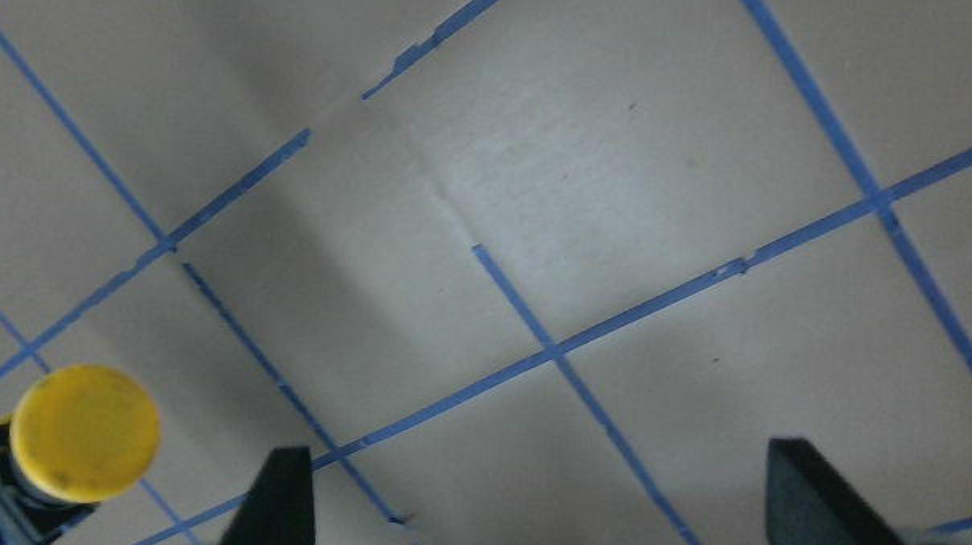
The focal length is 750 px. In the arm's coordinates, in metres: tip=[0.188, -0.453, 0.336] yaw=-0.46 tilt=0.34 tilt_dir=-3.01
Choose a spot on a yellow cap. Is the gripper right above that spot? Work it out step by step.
Yellow cap: at (86, 434)
Spot straight below the gripper: (650, 124)
Gap right in the image ≈ -0.219 m
Gap up in the image ≈ -0.090 m
Image right, in the arm's axes = (cos(yaw), sin(yaw)) = (cos(-0.46), sin(-0.46)) = (0.896, -0.444)
Image up, in the arm's axes = (-sin(yaw), cos(yaw)) = (0.444, 0.896)
Move = gap right * image right + gap up * image up = -0.219 * (0.896, -0.444) + (-0.090) * (0.444, 0.896) = (-0.236, 0.017) m
Target = tip + move = (0.188, -0.453) + (-0.236, 0.017) = (-0.048, -0.436) m
Length of the move = sqrt((-0.236)^2 + 0.017^2) = 0.237 m
Lined up (within 0.02 m)? 0.237 >= 0.02, so no
